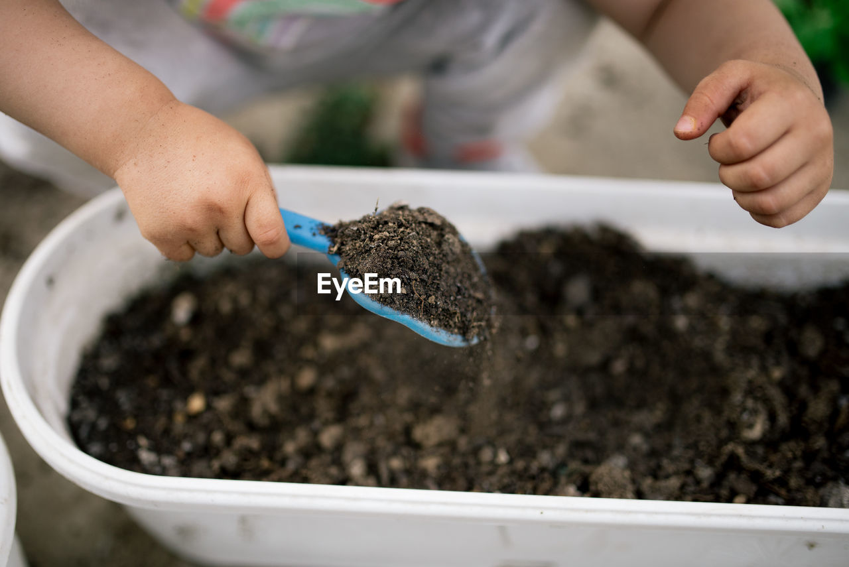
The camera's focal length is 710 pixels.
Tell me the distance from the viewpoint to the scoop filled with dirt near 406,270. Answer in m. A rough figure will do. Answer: 0.31
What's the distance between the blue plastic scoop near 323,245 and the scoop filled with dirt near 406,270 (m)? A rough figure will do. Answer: 0.04
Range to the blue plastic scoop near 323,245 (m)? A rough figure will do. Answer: 0.32
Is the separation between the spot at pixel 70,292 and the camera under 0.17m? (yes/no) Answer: no
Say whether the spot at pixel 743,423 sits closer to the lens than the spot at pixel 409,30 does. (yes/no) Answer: yes
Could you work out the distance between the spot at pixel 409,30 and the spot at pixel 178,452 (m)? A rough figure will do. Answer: 0.29
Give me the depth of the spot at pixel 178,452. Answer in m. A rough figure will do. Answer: 0.38
